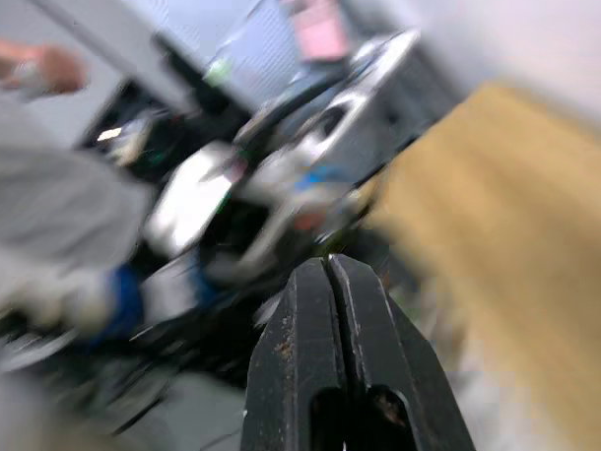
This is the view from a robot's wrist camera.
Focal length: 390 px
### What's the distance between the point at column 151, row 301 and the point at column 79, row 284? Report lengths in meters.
0.065

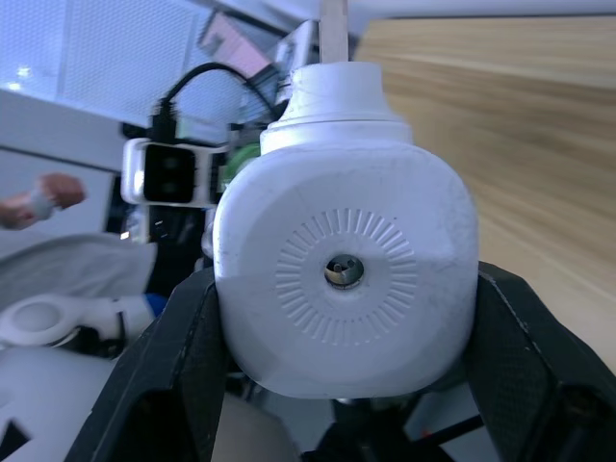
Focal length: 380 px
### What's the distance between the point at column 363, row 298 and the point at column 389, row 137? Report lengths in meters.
0.035

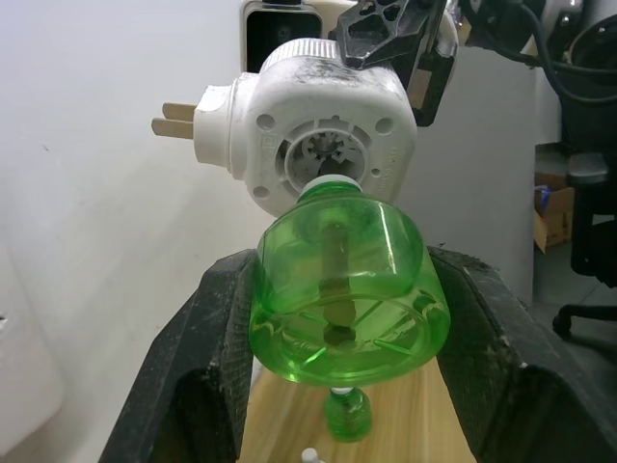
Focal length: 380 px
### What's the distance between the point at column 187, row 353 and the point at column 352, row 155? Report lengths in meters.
0.083

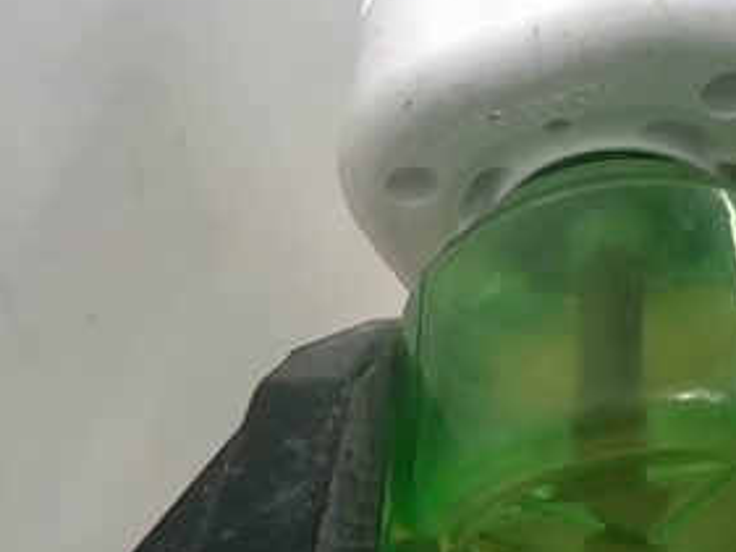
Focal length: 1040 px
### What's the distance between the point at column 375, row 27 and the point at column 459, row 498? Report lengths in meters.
0.054

